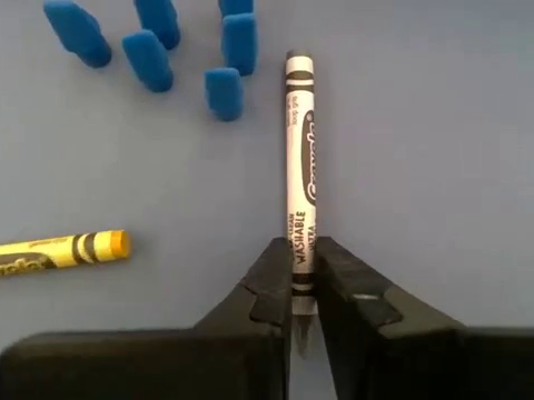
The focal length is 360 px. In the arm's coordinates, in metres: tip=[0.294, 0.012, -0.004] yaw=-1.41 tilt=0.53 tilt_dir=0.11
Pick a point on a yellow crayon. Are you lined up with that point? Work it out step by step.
Yellow crayon: at (18, 258)
Spot straight below the gripper: (302, 261)
Offset right in the image ≈ -0.081 m
Offset up in the image ≈ 0.001 m
Image right, in the arm's axes = (cos(yaw), sin(yaw)) = (cos(-1.41), sin(-1.41)) = (0.160, -0.987)
Image up, in the arm's axes = (-sin(yaw), cos(yaw)) = (0.987, 0.160)
Move = offset right * image right + offset up * image up = -0.081 * (0.160, -0.987) + 0.001 * (0.987, 0.160) = (-0.012, 0.080) m
Goal = tip + move = (0.294, 0.012) + (-0.012, 0.080) = (0.282, 0.092) m
Distance to move = sqrt((-0.012)^2 + 0.080^2) = 0.081 m
Lined up (within 0.02 m)? 0.081 >= 0.02, so no
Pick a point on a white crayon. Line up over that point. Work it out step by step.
White crayon: at (300, 183)
Spot straight below the gripper: (302, 261)
Offset right in the image ≈ -0.001 m
Offset up in the image ≈ 0.023 m
Image right, in the arm's axes = (cos(yaw), sin(yaw)) = (cos(-1.41), sin(-1.41)) = (0.160, -0.987)
Image up, in the arm's axes = (-sin(yaw), cos(yaw)) = (0.987, 0.160)
Move = offset right * image right + offset up * image up = -0.001 * (0.160, -0.987) + 0.023 * (0.987, 0.160) = (0.023, 0.005) m
Goal = tip + move = (0.294, 0.012) + (0.023, 0.005) = (0.317, 0.017) m
Distance to move = sqrt(0.023^2 + 0.005^2) = 0.024 m
Lined up to begin with (within 0.02 m)? 0.024 >= 0.02, so no
